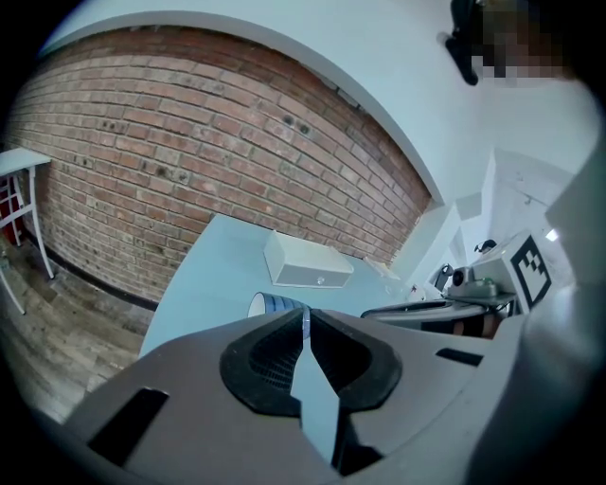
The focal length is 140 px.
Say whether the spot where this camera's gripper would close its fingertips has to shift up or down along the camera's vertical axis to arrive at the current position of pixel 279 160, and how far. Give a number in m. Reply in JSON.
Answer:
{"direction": "up", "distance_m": 0.360}

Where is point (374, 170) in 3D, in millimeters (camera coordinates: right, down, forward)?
(347, -353, 643)

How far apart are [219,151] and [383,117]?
65.5 cm

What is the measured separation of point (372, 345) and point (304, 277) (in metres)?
0.296

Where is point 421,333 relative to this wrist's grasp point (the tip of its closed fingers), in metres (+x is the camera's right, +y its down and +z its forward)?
(0.047, -0.009, -0.060)

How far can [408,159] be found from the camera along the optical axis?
66.9 centimetres

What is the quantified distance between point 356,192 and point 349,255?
376 millimetres

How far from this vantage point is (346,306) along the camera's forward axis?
14.59 inches

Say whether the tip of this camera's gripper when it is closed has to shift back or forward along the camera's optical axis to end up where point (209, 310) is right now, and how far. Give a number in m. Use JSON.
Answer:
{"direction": "forward", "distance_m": 0.081}

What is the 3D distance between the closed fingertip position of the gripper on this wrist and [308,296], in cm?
24.6

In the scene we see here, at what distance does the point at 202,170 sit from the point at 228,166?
101mm

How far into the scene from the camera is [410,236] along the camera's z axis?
981 millimetres

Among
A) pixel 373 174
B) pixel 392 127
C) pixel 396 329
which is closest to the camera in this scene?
pixel 396 329

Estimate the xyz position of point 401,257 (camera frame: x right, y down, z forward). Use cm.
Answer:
(75.1, 13.2, 100.6)

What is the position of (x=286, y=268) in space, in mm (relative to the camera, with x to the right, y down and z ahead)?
(-42, 61, 304)

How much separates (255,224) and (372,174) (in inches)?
24.29

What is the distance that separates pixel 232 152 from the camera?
16.99 inches

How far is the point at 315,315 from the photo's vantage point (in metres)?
0.096

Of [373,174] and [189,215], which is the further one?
[373,174]

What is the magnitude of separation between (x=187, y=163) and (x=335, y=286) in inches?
26.14

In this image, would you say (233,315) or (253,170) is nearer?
(233,315)

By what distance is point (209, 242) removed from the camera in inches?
13.29

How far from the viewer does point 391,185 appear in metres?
0.718

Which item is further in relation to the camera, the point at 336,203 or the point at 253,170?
the point at 336,203

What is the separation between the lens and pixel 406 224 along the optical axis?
0.917m

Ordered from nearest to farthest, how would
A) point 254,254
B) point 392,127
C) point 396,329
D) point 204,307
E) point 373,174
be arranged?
point 396,329 < point 204,307 < point 254,254 < point 392,127 < point 373,174

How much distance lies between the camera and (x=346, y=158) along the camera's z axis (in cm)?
57.4
